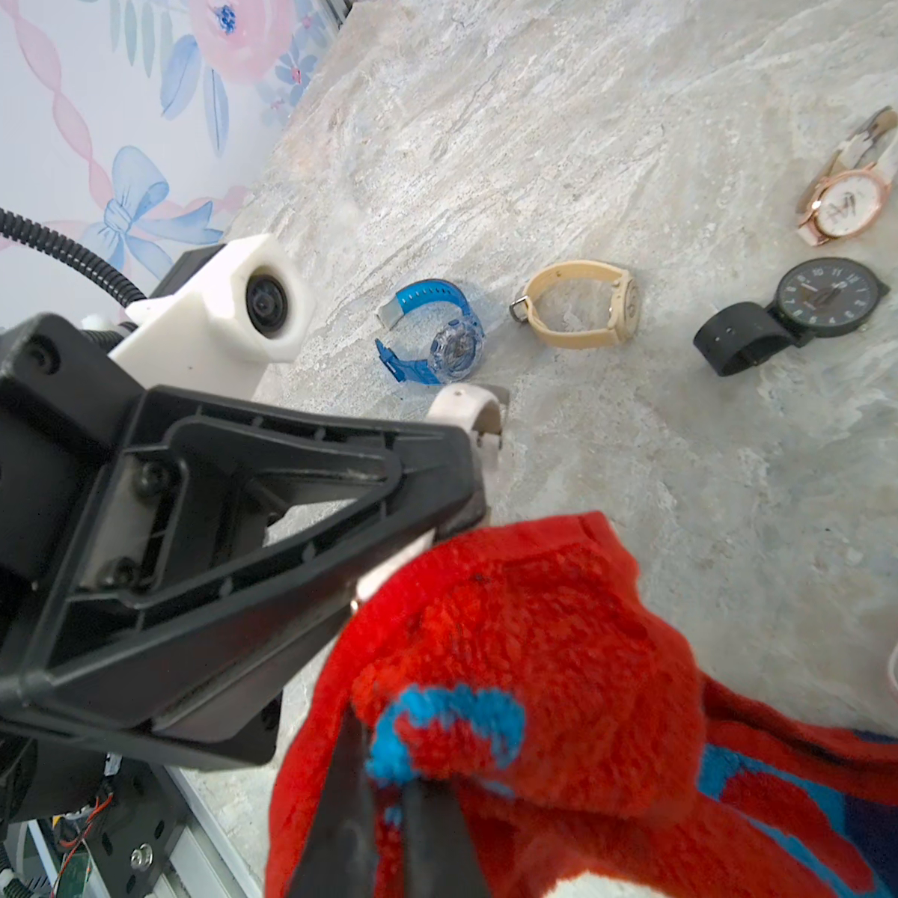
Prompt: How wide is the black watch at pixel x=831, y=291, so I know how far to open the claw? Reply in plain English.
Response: 0.032 meters wide.

